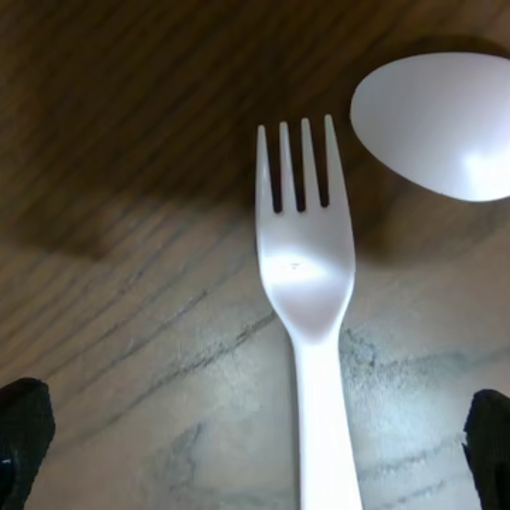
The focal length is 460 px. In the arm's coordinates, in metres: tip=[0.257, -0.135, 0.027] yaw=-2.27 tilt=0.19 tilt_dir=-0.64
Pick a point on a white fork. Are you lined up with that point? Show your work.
White fork: at (305, 276)
Where the gripper would land: (257, 340)
Error right in the picture ~ 0.012 m
Error up in the picture ~ 0.021 m
Picture right, in the arm's axes = (cos(yaw), sin(yaw)) = (cos(-2.27), sin(-2.27)) = (-0.644, -0.765)
Picture up, in the arm's axes = (-sin(yaw), cos(yaw)) = (0.765, -0.644)
Move = error right * picture right + error up * picture up = 0.012 * (-0.644, -0.765) + 0.021 * (0.765, -0.644) = (0.008, -0.023) m
Target = tip + move = (0.257, -0.135) + (0.008, -0.023) = (0.265, -0.158) m
Length of the move = sqrt(0.008**2 + (-0.023)**2) = 0.024 m
Lined up (within 0.02 m)? 0.024 >= 0.02, so no
